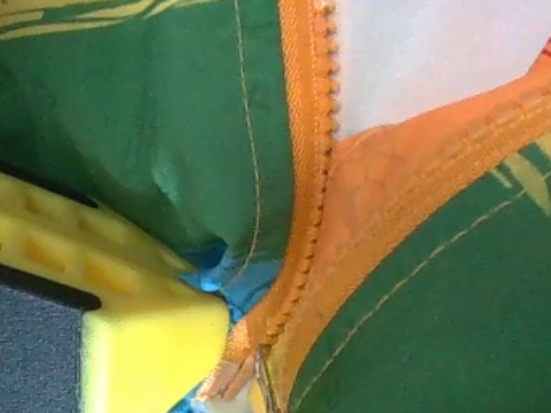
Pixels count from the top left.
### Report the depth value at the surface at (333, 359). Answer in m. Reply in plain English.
It's 0.085 m away.

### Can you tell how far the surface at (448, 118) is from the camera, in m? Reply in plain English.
Looks like 0.102 m.

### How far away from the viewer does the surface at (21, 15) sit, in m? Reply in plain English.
0.128 m.

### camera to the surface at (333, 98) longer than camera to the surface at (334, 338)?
Yes.

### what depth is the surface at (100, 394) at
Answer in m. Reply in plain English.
Around 0.103 m.

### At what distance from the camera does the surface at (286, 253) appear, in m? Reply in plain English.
Depth: 0.116 m.

